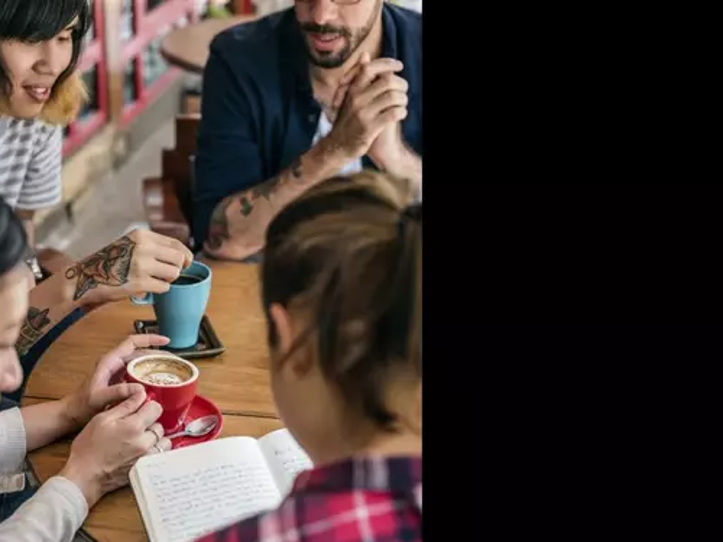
1. Determine whether the blue ceramic cup at pixel (181, 305) or the open notebook is closer to the camera. Tell me briefly.
The open notebook is closer.
2. Before I do anything, I need to know how wide the red coffee cup at pixel (165, 385) is. Tell me briefly.
Looks like 0.10 m.
3. teleop here, will the blue ceramic cup at pixel (181, 305) fit between the pads at 0.07 m open? Answer yes or no.
No.
